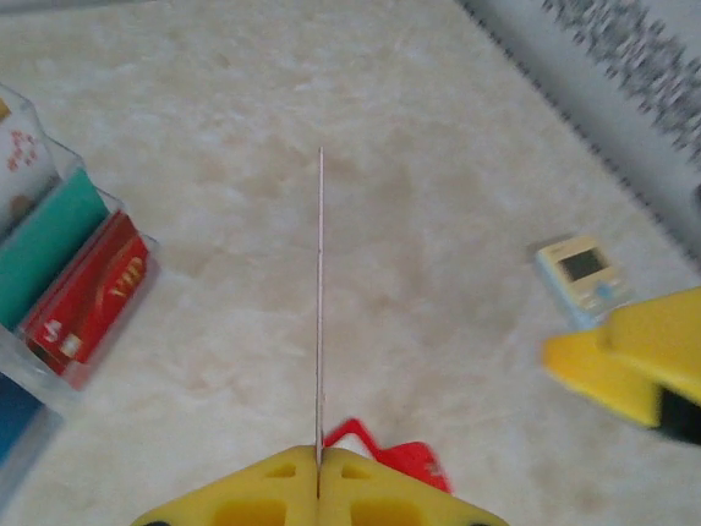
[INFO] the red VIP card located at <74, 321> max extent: 9 cm.
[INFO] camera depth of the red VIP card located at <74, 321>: 25 cm.
